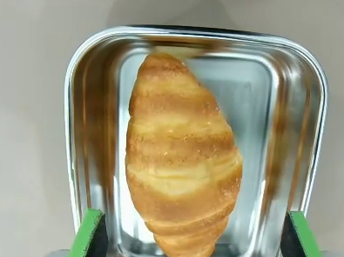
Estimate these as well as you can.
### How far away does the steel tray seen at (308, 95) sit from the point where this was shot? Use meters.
It's roughly 0.149 m from the lens.

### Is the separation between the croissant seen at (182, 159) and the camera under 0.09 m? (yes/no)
No

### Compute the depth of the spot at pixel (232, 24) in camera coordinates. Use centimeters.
That's 18.1 cm.

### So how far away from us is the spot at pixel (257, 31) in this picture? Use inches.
Its depth is about 7.1 in.

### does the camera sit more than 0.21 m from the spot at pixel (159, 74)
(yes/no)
No

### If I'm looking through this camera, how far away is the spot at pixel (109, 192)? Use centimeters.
I'd say 21.1 cm.

